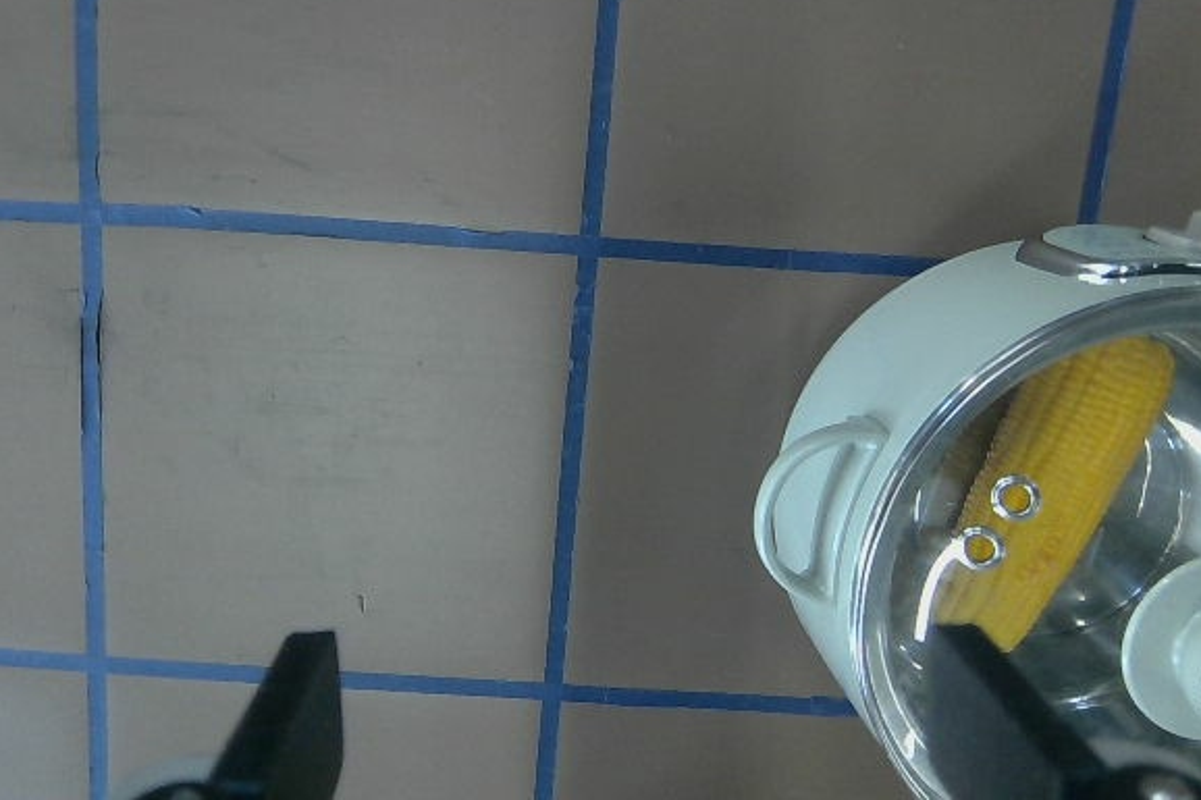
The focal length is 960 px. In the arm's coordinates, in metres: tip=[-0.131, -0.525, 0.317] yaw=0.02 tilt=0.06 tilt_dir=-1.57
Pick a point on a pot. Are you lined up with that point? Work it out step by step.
Pot: at (865, 497)
Where the gripper would land: (575, 313)
Offset right in the picture ~ 0.102 m
Offset up in the picture ~ -0.046 m
Picture right, in the arm's axes = (cos(yaw), sin(yaw)) = (cos(0.02), sin(0.02)) = (1.000, 0.020)
Picture up, in the arm's axes = (-sin(yaw), cos(yaw)) = (-0.020, 1.000)
Move = offset right * picture right + offset up * picture up = 0.102 * (1.000, 0.020) + (-0.046) * (-0.020, 1.000) = (0.103, -0.044) m
New position = tip + move = (-0.131, -0.525) + (0.103, -0.044) = (-0.028, -0.569) m
Length of the move = sqrt(0.103**2 + (-0.044)**2) = 0.112 m
Lined up (within 0.02 m)? 0.112 >= 0.02, so no
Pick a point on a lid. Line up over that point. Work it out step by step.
Lid: at (1039, 524)
Where the gripper would land: (575, 313)
Offset right in the picture ~ 0.189 m
Offset up in the picture ~ -0.075 m
Picture right, in the arm's axes = (cos(yaw), sin(yaw)) = (cos(0.02), sin(0.02)) = (1.000, 0.020)
Picture up, in the arm's axes = (-sin(yaw), cos(yaw)) = (-0.020, 1.000)
Move = offset right * picture right + offset up * picture up = 0.189 * (1.000, 0.020) + (-0.075) * (-0.020, 1.000) = (0.191, -0.071) m
New position = tip + move = (-0.131, -0.525) + (0.191, -0.071) = (0.060, -0.596) m
Length of the move = sqrt(0.191**2 + (-0.071)**2) = 0.204 m
Already lined up (within 0.02 m)? 0.204 >= 0.02, so no
